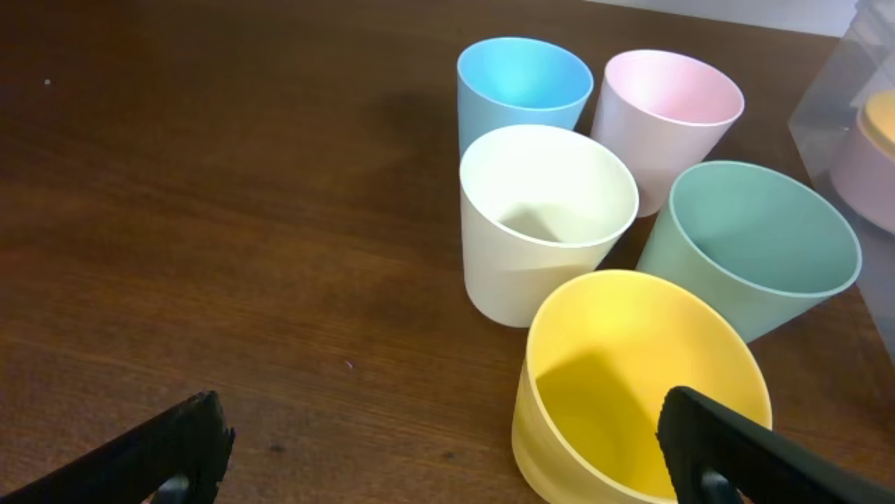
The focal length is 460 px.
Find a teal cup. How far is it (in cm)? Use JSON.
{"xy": [753, 244], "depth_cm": 23.1}
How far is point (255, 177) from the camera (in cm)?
30.9
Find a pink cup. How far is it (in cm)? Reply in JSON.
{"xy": [669, 105], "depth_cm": 28.7}
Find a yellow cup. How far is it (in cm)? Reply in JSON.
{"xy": [629, 338], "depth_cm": 18.4}
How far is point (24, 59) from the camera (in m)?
0.382
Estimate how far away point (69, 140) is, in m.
0.321
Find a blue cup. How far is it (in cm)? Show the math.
Position in the image: (523, 79)
Opposite edges: (457, 100), (588, 71)
Apparent size = sqrt((588 - 457)**2 + (100 - 71)**2) = 134 px
Real size ~ 7.7 cm
Depth = focal length * real size / apparent size = 460 * 7.7 / 134 = 26.4 cm
